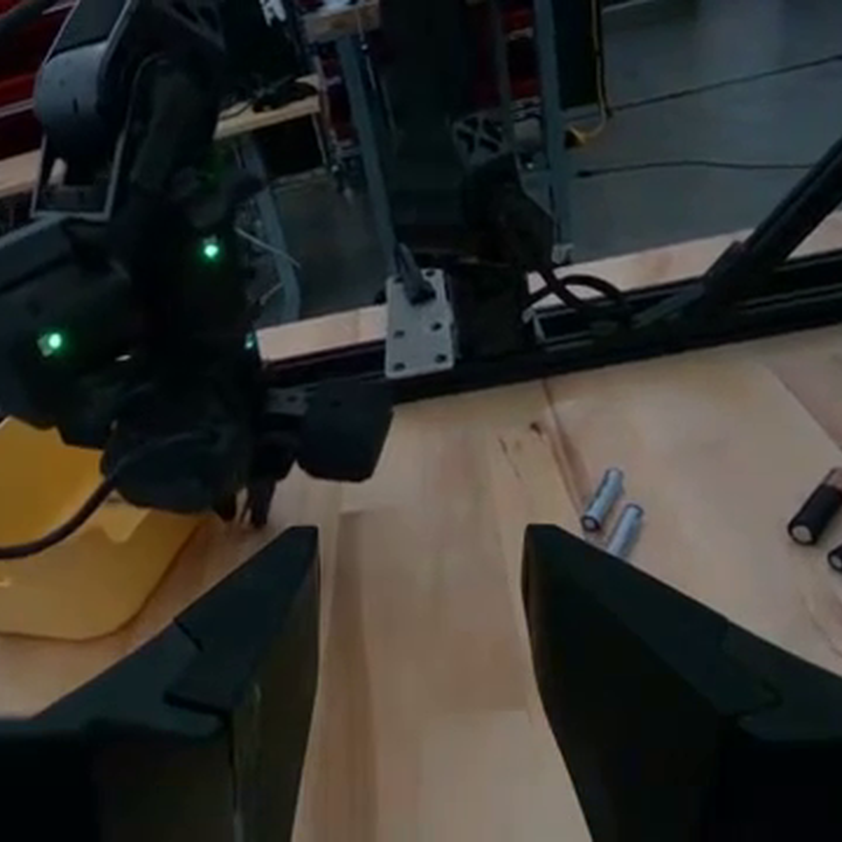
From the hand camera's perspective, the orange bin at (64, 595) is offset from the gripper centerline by 16 cm down.
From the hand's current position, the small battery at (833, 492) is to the right.
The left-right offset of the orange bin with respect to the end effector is 16 cm left.
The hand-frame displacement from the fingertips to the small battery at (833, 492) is 22 cm right, 10 cm down and 23 cm forward.
